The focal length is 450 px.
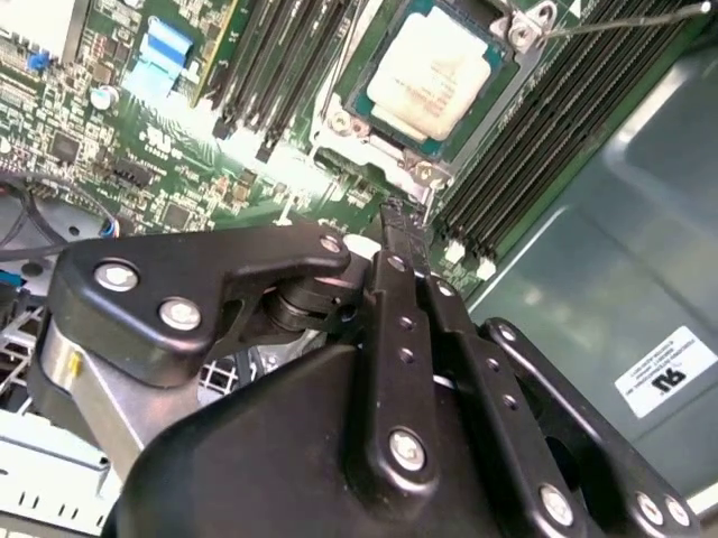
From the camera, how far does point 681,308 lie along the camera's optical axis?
146 mm

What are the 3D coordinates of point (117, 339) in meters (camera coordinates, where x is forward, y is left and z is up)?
(0.066, 0.036, -0.011)

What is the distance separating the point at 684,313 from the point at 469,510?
0.395ft

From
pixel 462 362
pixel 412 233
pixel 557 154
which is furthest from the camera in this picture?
pixel 557 154

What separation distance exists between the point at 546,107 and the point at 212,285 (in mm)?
182

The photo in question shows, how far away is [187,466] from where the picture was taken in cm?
5.3

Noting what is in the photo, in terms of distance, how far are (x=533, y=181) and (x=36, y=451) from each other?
0.268 meters

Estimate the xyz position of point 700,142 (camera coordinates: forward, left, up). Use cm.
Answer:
(17.1, -13.4, 4.8)

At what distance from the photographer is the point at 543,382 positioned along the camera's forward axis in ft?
0.347

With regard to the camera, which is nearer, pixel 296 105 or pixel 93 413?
pixel 93 413

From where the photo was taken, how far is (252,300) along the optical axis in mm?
100

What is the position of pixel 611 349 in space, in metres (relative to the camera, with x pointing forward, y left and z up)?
(0.162, -0.093, -0.030)

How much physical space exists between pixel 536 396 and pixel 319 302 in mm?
57

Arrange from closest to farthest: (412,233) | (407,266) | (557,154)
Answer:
(407,266)
(412,233)
(557,154)

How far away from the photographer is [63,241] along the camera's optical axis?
0.735 ft

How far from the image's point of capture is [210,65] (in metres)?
0.164

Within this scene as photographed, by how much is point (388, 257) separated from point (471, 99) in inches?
4.23

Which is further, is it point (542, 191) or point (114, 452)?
point (542, 191)

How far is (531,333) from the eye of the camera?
8.03 inches

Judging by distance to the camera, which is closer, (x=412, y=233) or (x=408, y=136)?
(x=412, y=233)

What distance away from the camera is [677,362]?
0.455ft

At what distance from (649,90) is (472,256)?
0.357 ft

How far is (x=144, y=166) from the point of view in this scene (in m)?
0.216
